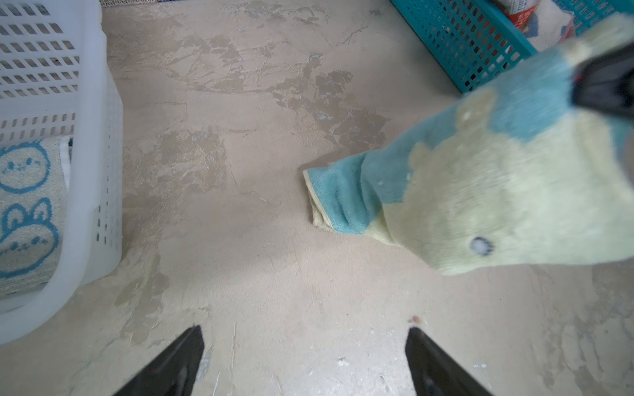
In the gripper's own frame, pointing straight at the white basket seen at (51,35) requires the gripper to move up.
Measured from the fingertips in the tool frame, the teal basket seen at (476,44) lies 9.4 inches right, 4.7 inches up and 11.3 inches forward.
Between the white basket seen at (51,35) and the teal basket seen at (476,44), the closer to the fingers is the white basket.
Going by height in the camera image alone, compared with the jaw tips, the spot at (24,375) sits lower.
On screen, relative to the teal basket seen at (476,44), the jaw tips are lower.
